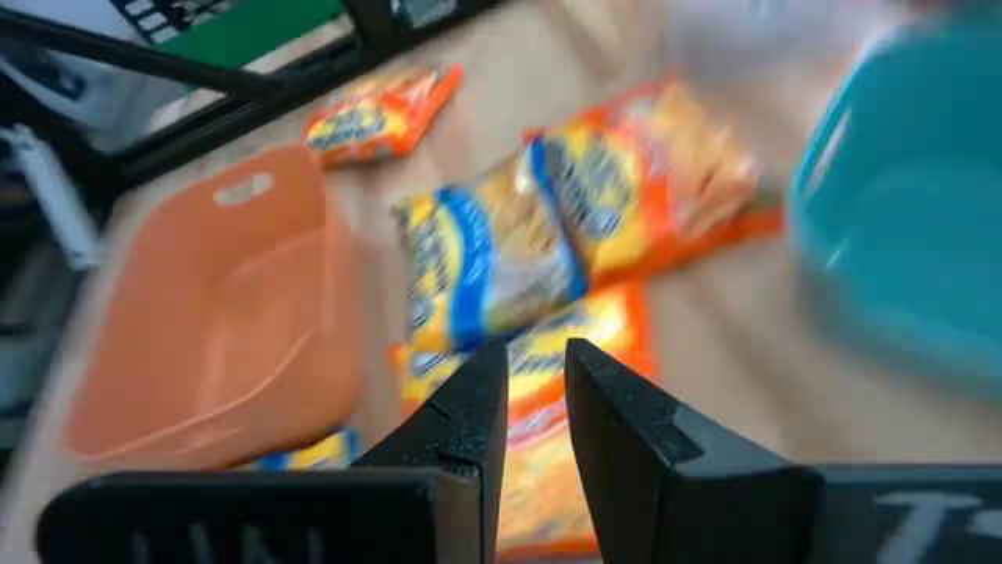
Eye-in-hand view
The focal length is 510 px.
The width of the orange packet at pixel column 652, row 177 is 4 inches.
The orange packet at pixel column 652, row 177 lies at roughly 11 inches from the camera.
